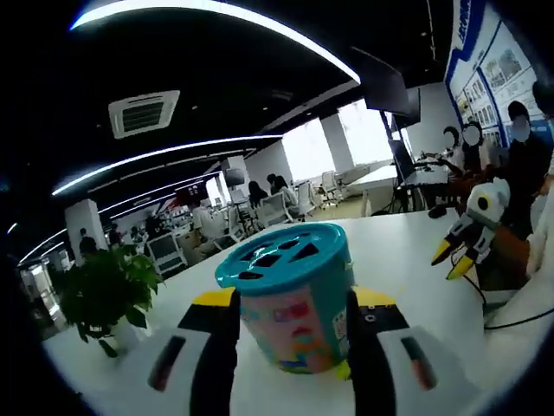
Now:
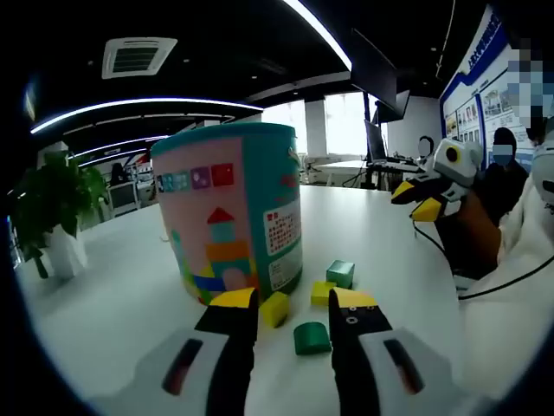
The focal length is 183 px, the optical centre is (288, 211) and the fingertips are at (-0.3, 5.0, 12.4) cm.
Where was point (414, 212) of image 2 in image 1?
[451, 272]
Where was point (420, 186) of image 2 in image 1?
[456, 240]
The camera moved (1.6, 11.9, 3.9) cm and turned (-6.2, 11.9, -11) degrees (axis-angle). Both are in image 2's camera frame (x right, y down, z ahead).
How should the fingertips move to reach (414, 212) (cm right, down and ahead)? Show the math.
In image 1: (451, 272)
Lens distortion: too large to triangulate
Estimated depth ≈ 19.6 cm
Right of the camera ≈ 16.2 cm
Down from the camera ≈ 0.2 cm
From the fingertips = (right, down, depth) - fingertips = (16.2, 0.2, 19.6) - (-0.3, 5.0, 12.4) = (16.5, -4.8, 7.2) cm
Between the fingers? no
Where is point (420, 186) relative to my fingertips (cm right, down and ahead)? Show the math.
In image 1: (456, 240)
Lens distortion: too large to triangulate
Estimated depth ≈ 22.7 cm
Right of the camera ≈ 20.3 cm
Down from the camera ≈ -3.7 cm
From the fingertips = (right, down, depth) - fingertips = (20.3, -3.7, 22.7) - (-0.3, 5.0, 12.4) = (20.6, -8.7, 10.3) cm
Between the fingers? no
